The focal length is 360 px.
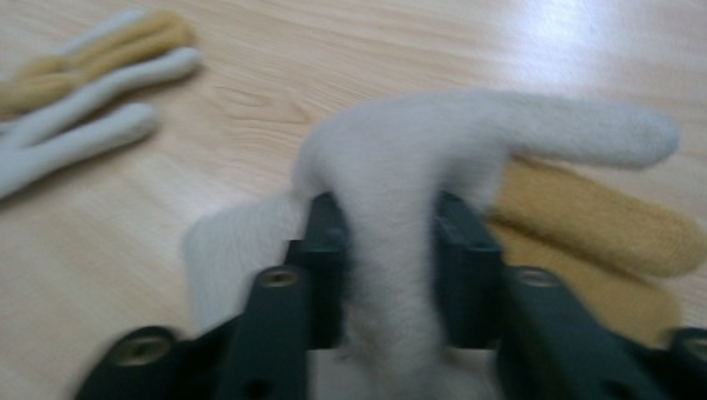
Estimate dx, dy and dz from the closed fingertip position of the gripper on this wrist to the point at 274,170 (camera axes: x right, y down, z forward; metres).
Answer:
(-0.047, -0.023, 0.065)

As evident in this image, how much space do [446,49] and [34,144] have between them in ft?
0.752

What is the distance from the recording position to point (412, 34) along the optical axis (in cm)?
22.1

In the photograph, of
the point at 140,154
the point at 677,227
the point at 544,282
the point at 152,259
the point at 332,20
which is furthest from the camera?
the point at 332,20

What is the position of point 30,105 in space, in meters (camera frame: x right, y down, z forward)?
(-0.173, -0.051, 0.193)

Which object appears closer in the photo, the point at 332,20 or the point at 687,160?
the point at 687,160

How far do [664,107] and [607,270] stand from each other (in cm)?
14.4

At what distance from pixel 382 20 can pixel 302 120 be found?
9.2 cm

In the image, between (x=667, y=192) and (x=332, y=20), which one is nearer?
(x=667, y=192)

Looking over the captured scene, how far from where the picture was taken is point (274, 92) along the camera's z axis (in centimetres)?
20.3

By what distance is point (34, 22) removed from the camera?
24.4cm

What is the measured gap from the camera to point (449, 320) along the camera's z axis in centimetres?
7.8

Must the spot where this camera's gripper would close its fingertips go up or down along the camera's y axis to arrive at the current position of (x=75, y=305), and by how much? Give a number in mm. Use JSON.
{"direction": "down", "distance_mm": 36}

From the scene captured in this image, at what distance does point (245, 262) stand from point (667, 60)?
25.1cm

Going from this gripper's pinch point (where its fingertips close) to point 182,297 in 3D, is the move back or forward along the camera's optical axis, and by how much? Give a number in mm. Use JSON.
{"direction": "forward", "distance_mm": 37}

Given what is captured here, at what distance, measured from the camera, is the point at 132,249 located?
161 millimetres

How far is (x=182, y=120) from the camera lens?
0.642ft

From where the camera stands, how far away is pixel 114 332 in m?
0.145

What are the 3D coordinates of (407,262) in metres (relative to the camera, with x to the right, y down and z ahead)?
(0.014, 0.015, 0.090)

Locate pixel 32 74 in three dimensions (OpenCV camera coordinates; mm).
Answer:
(-178, -71, 200)

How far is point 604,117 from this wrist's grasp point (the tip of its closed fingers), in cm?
9.2

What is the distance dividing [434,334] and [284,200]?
0.071 m

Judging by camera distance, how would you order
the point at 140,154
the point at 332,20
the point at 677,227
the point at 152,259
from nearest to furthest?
the point at 677,227, the point at 152,259, the point at 140,154, the point at 332,20

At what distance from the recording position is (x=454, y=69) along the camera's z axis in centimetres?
20.6

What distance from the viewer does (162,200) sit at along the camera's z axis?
0.567ft

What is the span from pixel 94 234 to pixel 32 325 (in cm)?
4.2

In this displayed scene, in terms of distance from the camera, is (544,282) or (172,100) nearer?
(544,282)
